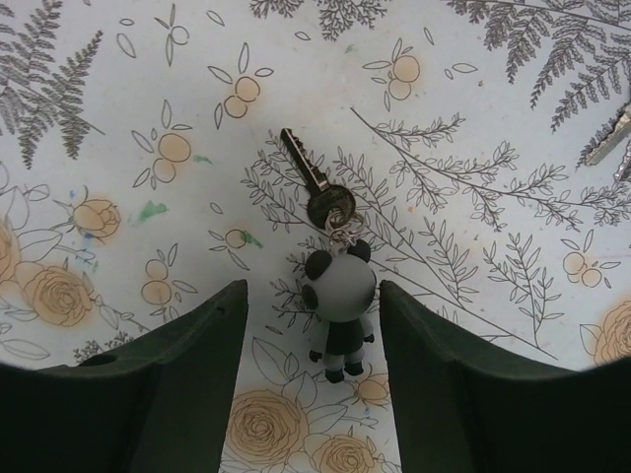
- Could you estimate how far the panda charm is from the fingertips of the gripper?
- 1.5cm
